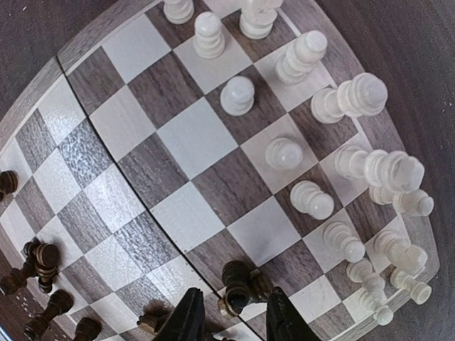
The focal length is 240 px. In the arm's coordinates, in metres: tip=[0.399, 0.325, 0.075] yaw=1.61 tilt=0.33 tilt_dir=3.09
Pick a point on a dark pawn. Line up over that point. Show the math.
Dark pawn: at (87, 328)
Spot straight below the gripper: (233, 277)
Gap right in the image ≈ -0.104 m
Gap up in the image ≈ -0.059 m
Image right, in the arm's axes = (cos(yaw), sin(yaw)) = (cos(1.61), sin(1.61)) = (-0.039, 0.999)
Image up, in the arm's axes = (-sin(yaw), cos(yaw)) = (-0.999, -0.039)
Move = gap right × image right + gap up × image up = -0.104 × (-0.039, 0.999) + (-0.059) × (-0.999, -0.039) = (0.063, -0.102) m
New position = tip + move = (0.399, 0.325) + (0.063, -0.102) = (0.462, 0.223) m
Distance to move = √(0.063² + (-0.102)²) = 0.120 m
Already lined up (within 0.02 m)? 0.120 ≥ 0.02, so no
